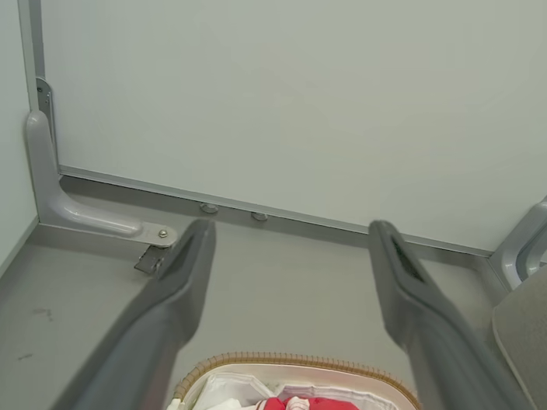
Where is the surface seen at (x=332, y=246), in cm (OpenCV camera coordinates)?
(13.4, 9.3, 84.5)

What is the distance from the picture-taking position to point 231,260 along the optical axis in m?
0.739

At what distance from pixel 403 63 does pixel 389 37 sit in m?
0.049

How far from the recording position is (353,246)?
2.832 feet

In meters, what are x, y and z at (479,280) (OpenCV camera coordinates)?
(0.502, 0.183, 0.895)

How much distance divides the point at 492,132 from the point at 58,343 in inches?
31.13

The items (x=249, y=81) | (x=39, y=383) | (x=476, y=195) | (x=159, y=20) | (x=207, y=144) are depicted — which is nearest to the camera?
(x=39, y=383)

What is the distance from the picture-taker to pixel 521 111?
2.130 ft

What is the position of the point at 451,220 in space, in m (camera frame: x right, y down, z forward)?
(0.387, 0.034, 0.805)

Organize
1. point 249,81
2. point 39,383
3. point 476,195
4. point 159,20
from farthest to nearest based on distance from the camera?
point 476,195 → point 249,81 → point 159,20 → point 39,383

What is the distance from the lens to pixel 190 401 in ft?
1.325

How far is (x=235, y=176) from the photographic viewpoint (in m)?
0.715

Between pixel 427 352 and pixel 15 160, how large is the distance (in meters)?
0.554

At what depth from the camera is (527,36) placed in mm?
570

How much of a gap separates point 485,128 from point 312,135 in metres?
0.312

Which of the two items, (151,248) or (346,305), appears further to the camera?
(346,305)

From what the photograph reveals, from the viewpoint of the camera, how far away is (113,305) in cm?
59.8

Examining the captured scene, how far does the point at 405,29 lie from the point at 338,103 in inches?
5.80

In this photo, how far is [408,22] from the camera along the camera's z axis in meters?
0.553

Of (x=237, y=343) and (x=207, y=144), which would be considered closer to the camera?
(x=237, y=343)

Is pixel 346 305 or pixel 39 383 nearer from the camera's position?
pixel 39 383

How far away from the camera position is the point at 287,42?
1.859 feet

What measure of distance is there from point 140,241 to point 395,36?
1.677 ft
